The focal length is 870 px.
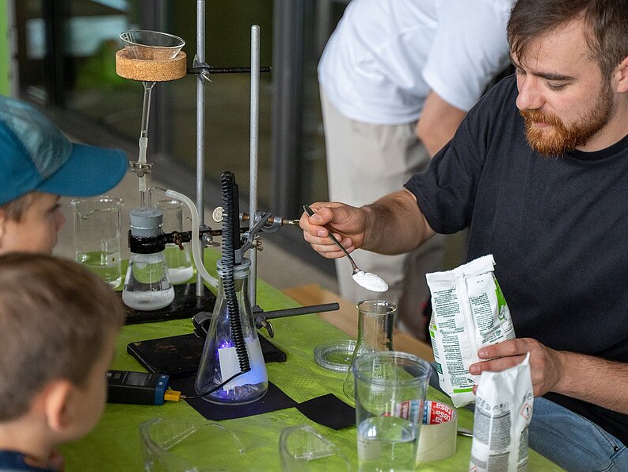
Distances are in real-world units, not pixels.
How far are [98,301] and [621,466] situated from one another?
95 centimetres

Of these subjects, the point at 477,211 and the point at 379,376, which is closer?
the point at 379,376

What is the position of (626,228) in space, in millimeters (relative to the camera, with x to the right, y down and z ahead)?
(547, -12, 1518)

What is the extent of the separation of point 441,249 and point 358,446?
1.80 metres

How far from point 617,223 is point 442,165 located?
42 cm

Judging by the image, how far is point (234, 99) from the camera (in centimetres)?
423

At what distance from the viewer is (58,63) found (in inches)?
214

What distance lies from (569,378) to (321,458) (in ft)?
1.60

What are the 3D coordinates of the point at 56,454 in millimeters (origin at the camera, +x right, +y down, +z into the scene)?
(-298, 253, 1008)

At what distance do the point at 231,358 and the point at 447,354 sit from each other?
322 mm

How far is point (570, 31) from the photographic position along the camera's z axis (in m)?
1.47

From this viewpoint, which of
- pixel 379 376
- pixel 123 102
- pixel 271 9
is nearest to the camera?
pixel 379 376

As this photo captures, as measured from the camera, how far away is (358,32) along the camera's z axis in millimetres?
2552

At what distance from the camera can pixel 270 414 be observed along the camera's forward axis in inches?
50.8

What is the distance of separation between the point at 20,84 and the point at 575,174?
4.84 meters

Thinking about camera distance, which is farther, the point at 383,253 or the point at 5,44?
the point at 5,44

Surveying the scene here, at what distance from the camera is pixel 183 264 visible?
5.74 ft

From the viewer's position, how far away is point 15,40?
5.33m

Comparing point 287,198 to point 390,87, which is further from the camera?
point 287,198

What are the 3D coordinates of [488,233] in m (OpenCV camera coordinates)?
(0.35, 0.00, 1.75)

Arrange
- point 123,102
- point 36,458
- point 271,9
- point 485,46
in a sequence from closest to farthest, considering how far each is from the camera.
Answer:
point 36,458 → point 485,46 → point 271,9 → point 123,102

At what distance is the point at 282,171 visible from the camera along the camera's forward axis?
3768 millimetres

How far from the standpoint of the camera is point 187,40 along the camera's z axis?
4.48 m
